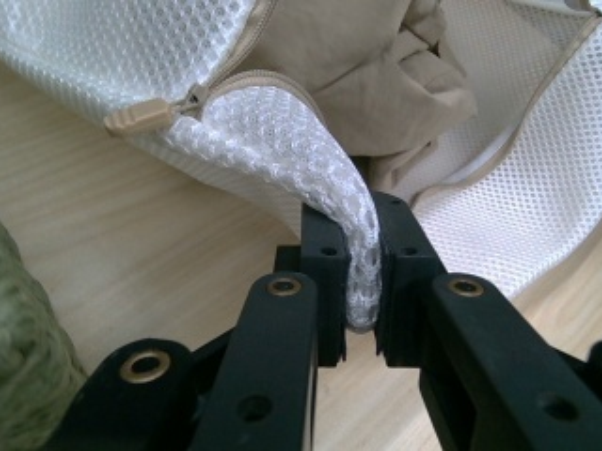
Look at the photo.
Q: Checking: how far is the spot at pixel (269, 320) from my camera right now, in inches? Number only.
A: 2.6
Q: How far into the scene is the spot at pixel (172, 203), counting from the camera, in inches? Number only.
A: 8.6
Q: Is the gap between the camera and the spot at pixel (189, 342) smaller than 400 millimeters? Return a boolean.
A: true
